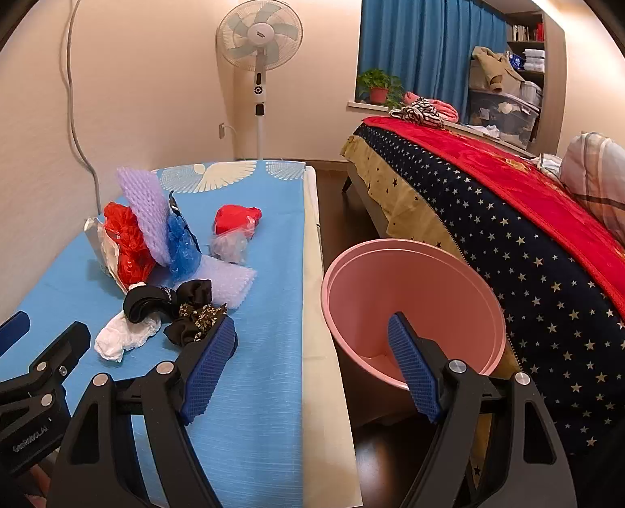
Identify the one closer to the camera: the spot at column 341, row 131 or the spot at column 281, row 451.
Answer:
The spot at column 281, row 451.
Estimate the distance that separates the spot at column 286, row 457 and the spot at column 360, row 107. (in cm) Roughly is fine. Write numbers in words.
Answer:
One hundred seventy-four centimetres.
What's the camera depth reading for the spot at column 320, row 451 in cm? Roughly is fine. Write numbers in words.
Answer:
Thirteen centimetres.
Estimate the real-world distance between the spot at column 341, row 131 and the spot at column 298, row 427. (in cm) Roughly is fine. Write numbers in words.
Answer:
One hundred sixty-eight centimetres.
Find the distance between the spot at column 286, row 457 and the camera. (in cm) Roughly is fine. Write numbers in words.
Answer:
Thirteen centimetres.
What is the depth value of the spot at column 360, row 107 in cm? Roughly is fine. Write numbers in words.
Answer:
One hundred forty-three centimetres.
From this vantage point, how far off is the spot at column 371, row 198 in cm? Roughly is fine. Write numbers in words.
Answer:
Eighty-five centimetres.
